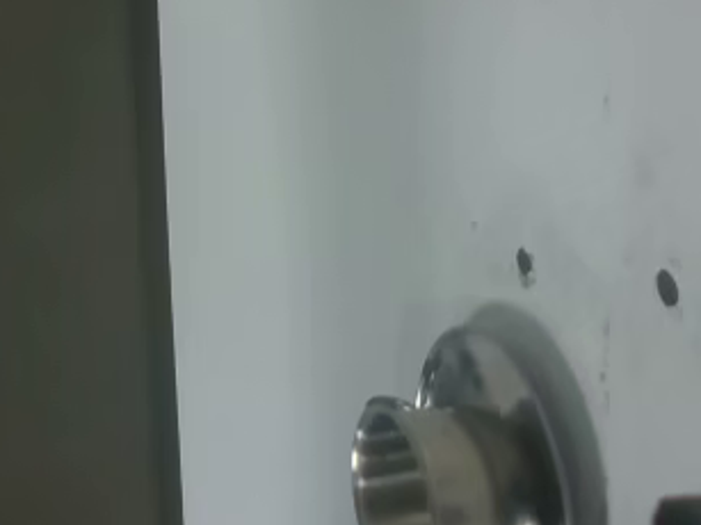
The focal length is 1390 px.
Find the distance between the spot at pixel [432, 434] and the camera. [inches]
15 in
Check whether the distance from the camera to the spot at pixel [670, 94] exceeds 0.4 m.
No
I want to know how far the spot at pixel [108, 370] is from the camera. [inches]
67 in
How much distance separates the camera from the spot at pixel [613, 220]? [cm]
34 cm
